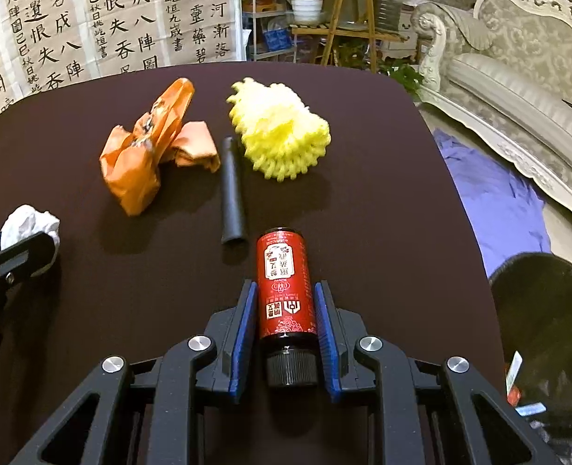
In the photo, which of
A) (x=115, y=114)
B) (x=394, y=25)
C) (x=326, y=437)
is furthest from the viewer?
(x=394, y=25)

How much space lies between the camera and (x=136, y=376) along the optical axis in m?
0.065

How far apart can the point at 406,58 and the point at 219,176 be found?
2.771 meters

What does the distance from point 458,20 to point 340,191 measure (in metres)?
1.674

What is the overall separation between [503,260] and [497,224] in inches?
7.43

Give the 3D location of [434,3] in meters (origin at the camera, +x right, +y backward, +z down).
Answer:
(0.819, -1.046, -1.251)

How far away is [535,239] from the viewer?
2.941 ft

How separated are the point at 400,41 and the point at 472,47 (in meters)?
0.534

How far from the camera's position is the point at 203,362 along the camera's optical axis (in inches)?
2.81

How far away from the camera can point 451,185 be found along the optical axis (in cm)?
18.9

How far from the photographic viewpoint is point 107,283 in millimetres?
135

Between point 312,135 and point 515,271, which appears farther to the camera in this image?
point 515,271

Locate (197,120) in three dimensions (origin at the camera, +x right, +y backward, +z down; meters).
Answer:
(-0.081, -0.238, -0.101)

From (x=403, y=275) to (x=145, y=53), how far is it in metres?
1.167

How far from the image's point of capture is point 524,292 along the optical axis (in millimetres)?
254

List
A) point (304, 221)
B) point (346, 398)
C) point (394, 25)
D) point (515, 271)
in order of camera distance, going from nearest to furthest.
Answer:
1. point (346, 398)
2. point (304, 221)
3. point (515, 271)
4. point (394, 25)

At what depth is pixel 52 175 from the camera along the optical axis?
0.195 metres

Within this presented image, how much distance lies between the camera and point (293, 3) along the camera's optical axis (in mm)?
1012

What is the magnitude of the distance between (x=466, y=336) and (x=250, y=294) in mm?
110

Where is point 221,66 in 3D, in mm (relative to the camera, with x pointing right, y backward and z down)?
(-88, -336, -223)

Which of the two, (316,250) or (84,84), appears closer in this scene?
(316,250)

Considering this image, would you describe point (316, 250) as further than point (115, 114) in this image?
No

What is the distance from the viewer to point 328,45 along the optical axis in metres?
1.107
